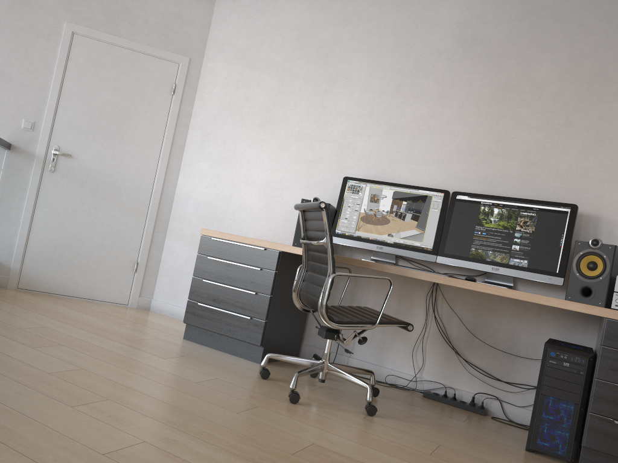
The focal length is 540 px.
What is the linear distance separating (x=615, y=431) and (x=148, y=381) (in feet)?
6.93

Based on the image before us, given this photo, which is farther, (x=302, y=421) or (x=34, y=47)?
(x=34, y=47)

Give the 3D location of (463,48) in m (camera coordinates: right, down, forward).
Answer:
(1.02, -1.20, 3.52)

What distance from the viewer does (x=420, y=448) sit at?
7.55 ft

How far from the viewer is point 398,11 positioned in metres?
3.77

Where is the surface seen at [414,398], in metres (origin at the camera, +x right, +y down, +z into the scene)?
(0.63, 1.00, 3.19)

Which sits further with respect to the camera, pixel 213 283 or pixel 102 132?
pixel 102 132

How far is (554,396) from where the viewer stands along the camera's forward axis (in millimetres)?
2527

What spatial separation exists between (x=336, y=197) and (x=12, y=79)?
2652 millimetres

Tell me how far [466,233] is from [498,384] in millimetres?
914

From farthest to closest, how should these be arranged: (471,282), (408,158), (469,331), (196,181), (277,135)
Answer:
1. (196,181)
2. (277,135)
3. (408,158)
4. (469,331)
5. (471,282)

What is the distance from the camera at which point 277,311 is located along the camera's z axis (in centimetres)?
336

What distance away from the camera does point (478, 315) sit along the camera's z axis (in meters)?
3.27

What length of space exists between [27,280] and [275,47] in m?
2.65

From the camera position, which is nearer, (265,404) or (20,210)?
(265,404)

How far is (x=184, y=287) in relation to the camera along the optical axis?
431cm

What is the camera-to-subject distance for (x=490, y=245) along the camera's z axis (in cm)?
314

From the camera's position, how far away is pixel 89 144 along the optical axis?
4.27 m

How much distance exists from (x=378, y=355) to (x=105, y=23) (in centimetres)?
334

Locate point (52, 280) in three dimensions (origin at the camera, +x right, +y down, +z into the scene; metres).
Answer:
(-2.02, 0.39, 4.22)

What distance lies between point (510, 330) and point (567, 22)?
1898 mm

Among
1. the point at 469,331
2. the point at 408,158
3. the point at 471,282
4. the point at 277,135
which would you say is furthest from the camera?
the point at 277,135

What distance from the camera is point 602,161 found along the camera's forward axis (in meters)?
3.07
